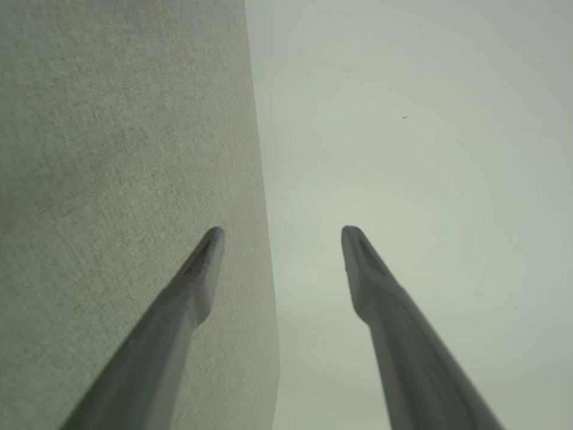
**Question:** Looking at this photo, is the spot at x=526, y=304 farther from the camera than the spot at x=48, y=58? Answer yes or no.
**Answer:** Yes.

**Question:** Of the spot at x=556, y=162 and the spot at x=185, y=235, which has the smaller depth? Reply in plain English.
**Answer:** The spot at x=185, y=235.

**Question:** Between the spot at x=84, y=321 and the spot at x=185, y=235, how far is it (centimeters)? Reply in plain English.
**Answer:** ~8.9cm

**Question:** Need depth of the spot at x=84, y=321 from the camera. Answer in centimeters. Reply in plain English.
**Answer:** Looks like 12.4cm.

**Question:** What's the depth to the spot at x=261, y=396 (centimeters)? Reply in plain English.
**Answer:** 44.0cm or so.

**Question:** What is the distance between the spot at x=526, y=304 and the spot at x=70, y=203, measured point to point (centimeters)? Reply in plain English.
**Answer:** About 72.0cm, straight-line.

